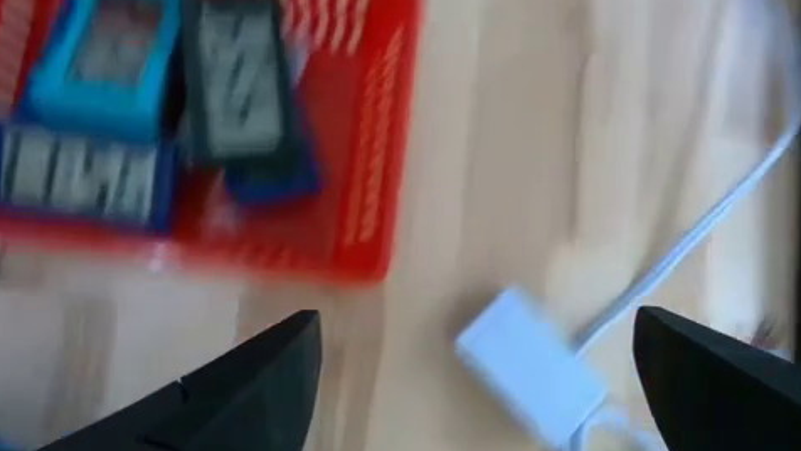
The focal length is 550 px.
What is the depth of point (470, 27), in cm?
25.4
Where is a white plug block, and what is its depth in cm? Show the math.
Pixel: (514, 349)
Opposite edges: (481, 315), (583, 422)
Size in pixels = √((583 - 481)² + (422 - 315)²) = 148 px
Actual size ≈ 6.4 cm
Distance from the camera = focal length · actual size / size in pixels = 550 · 6.4 / 148 = 23.8 cm
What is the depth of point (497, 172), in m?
0.252
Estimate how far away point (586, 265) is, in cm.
25.8
